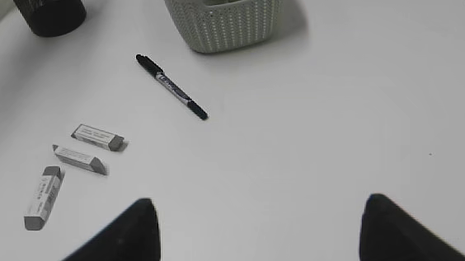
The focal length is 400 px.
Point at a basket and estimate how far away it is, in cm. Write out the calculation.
Pixel: (224, 3)
Endpoints: (166, 6), (281, 6)
Apparent size = 281 − 166 = 115 px
Real size ≈ 13.7 cm
Distance = focal length × real size ÷ apparent size = 400 × 13.7 ÷ 115 = 47.7 cm
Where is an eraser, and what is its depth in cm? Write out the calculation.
Pixel: (41, 207)
Endpoints: (30, 230), (57, 166)
Apparent size = √((57 − 30)² + (230 − 166)²) = 69 px
Real size ≈ 6.7 cm
Distance = focal length × real size ÷ apparent size = 400 × 6.7 ÷ 69 = 38.8 cm
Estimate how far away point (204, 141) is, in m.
0.432
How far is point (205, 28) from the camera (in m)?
0.491
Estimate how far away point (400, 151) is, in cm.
41.1
